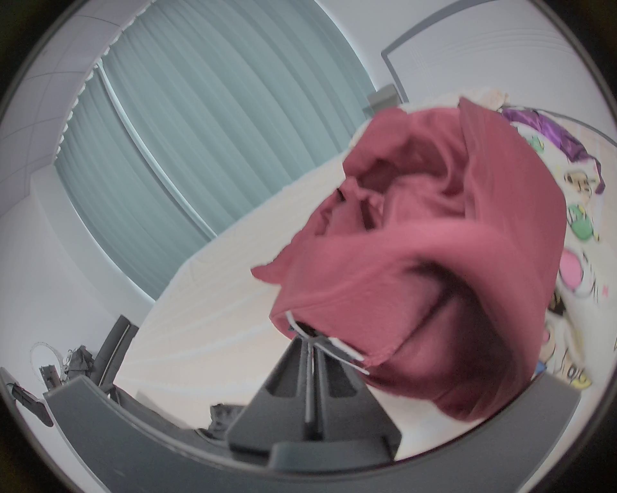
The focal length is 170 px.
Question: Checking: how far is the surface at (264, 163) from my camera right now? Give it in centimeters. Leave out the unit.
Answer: 119.4

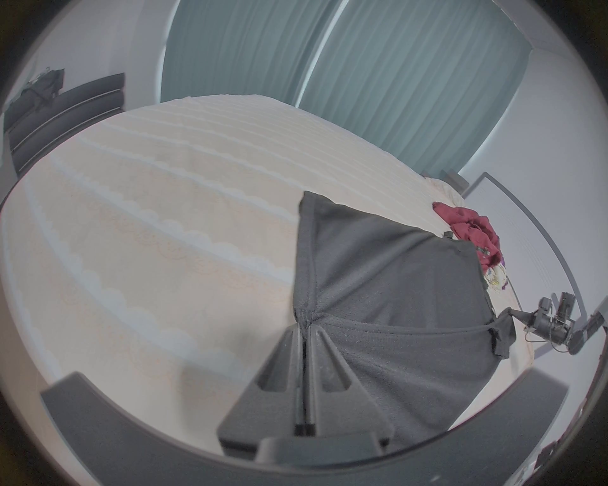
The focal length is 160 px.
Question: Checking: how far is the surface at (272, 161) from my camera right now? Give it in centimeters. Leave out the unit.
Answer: 26.4

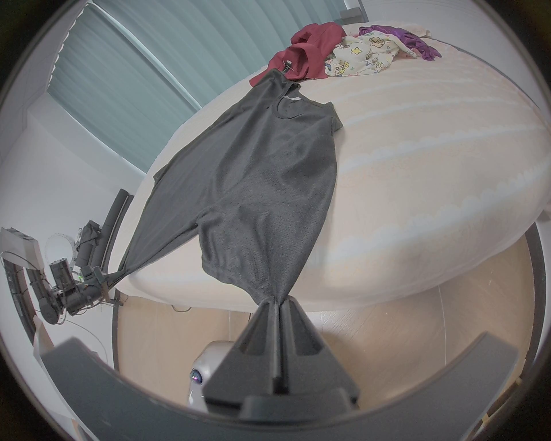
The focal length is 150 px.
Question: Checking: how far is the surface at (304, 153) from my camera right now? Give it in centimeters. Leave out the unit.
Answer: 14.3

